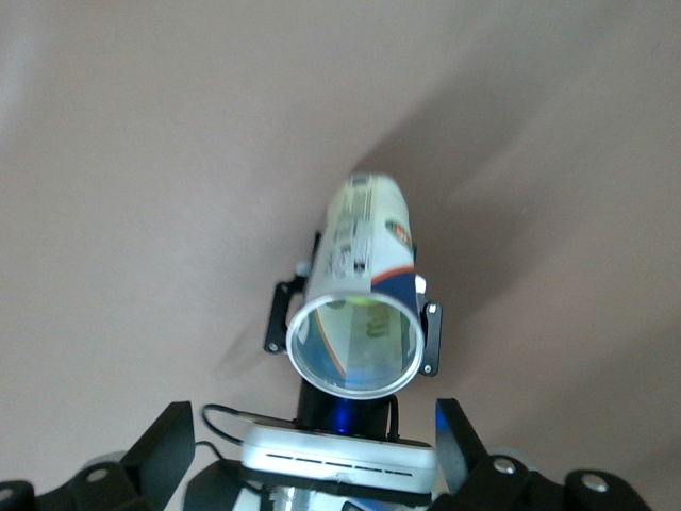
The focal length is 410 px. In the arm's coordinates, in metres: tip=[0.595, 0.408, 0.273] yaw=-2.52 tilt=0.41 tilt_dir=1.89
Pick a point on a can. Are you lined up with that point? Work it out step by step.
Can: at (367, 292)
Spot straight below the gripper: (363, 182)
Error right in the picture ~ 0.015 m
Error up in the picture ~ 0.015 m (as if seen from straight overhead; perspective puts the point's pixel below the landing spot)
Picture right, in the arm's axes = (cos(yaw), sin(yaw)) = (cos(-2.52), sin(-2.52)) = (-0.813, -0.582)
Picture up, in the arm's axes = (-sin(yaw), cos(yaw)) = (0.582, -0.813)
Move = error right * picture right + error up * picture up = 0.015 * (-0.813, -0.582) + 0.015 * (0.582, -0.813) = (-0.003, -0.021) m
Goal = tip + move = (0.595, 0.408) + (-0.003, -0.021) = (0.592, 0.387) m
Distance to move = sqrt((-0.003)**2 + (-0.021)**2) = 0.021 m
Lined up (within 0.02 m)? 0.021 >= 0.02, so no
